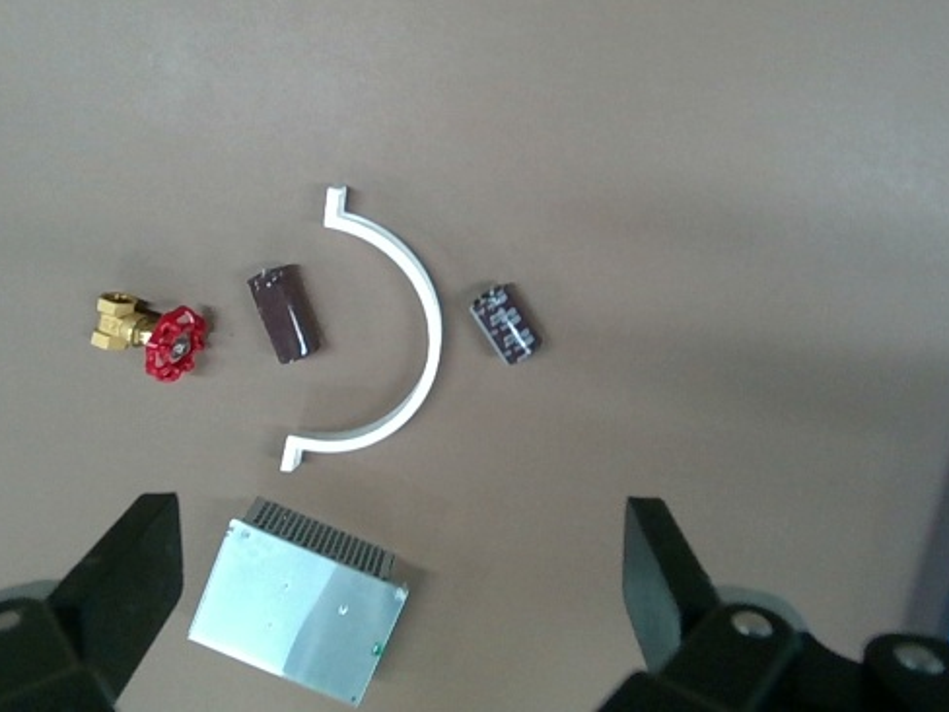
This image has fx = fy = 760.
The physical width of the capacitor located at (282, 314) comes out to 3 cm.
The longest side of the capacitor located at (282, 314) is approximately 6 cm.
